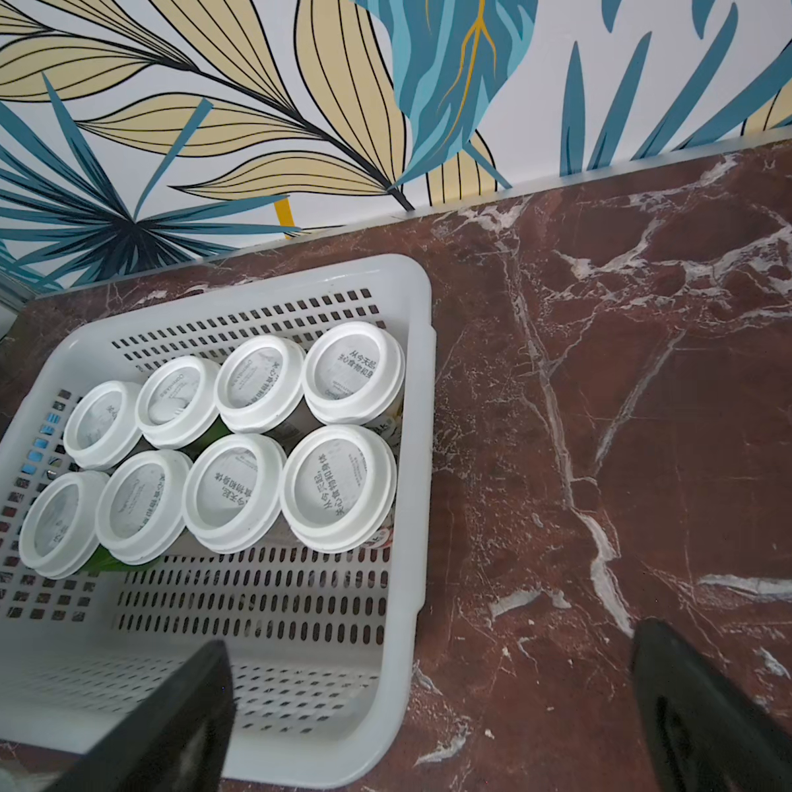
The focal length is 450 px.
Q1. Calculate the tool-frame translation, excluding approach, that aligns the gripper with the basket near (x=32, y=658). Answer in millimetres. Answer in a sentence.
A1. Aligning the claw with the basket near (x=32, y=658) in the gripper frame takes 289 millimetres to the left and 216 millimetres down.

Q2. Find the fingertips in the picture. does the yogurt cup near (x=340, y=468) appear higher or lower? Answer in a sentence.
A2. The yogurt cup near (x=340, y=468) is higher in the picture.

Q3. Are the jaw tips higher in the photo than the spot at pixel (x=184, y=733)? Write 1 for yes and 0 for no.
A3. 1.

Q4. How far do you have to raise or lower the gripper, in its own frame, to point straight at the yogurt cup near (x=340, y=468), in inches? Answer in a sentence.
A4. The gripper's vertical error to the yogurt cup near (x=340, y=468), expressed in its own frame, is 3.0 inches down.

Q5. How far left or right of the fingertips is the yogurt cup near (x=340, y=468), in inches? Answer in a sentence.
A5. The left/right displacement of the yogurt cup near (x=340, y=468) relative to the tool tip is 2.3 inches to the left.

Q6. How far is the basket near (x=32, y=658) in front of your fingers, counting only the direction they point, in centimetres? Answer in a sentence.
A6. The basket near (x=32, y=658) lies ahead of the gripper tips, along the gripper axis, by 14.0 centimetres.

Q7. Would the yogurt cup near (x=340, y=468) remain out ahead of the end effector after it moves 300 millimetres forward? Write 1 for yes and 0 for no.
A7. 0

